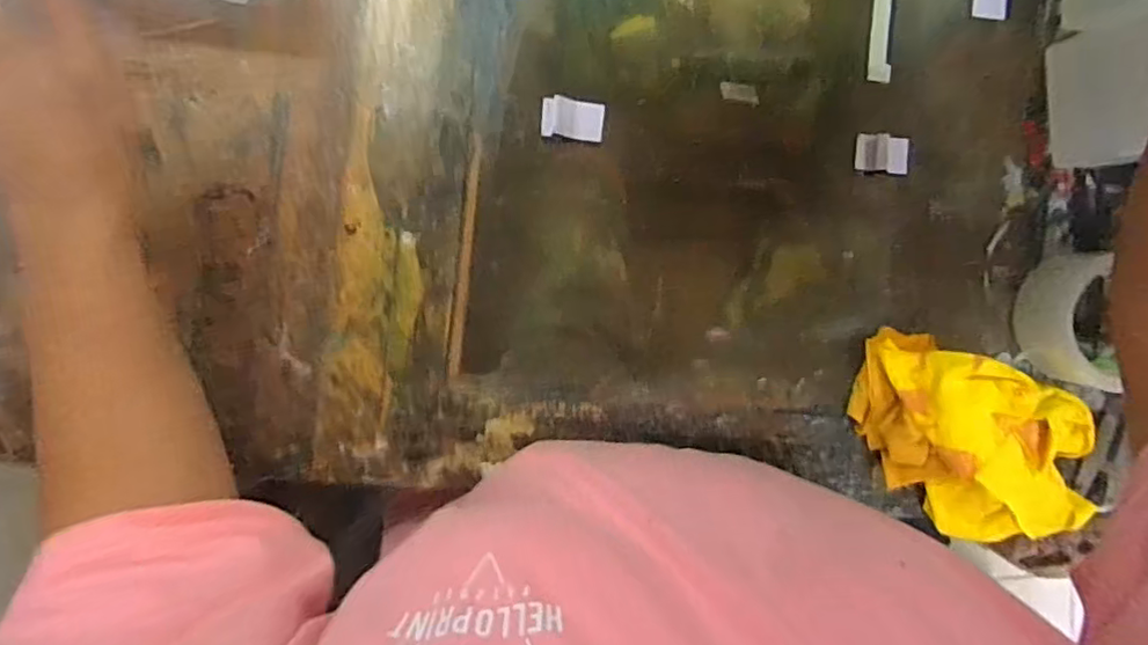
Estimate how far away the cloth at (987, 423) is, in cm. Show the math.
Endpoints: (850, 420), (1095, 421)
True size ~ 17.7 cm
Size in pixels = sqrt((1095 - 850)**2 + (421 - 420)**2) = 245 px
Focal length ~ 680 px
Distance = focal length * true size / size in pixels = 680 * 17.7 / 245 = 49.1 cm
